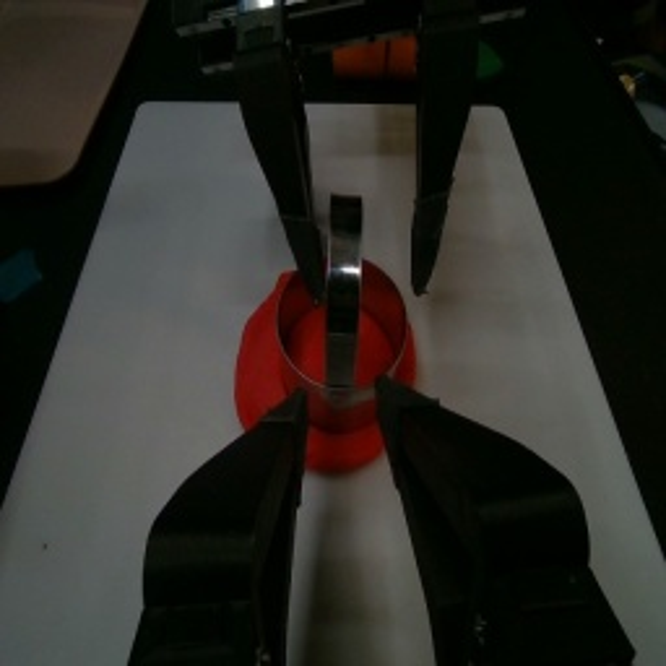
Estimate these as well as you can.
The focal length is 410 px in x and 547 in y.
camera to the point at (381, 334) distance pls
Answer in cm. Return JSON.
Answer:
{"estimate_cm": 18.9}
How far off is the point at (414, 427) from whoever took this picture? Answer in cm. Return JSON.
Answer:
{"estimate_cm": 10.5}
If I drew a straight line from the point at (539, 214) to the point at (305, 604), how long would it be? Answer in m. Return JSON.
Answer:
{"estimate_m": 0.218}
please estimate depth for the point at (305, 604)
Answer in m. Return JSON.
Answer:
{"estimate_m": 0.152}
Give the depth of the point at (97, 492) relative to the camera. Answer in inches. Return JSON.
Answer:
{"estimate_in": 6.7}
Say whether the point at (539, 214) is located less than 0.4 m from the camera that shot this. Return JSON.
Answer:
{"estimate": true}
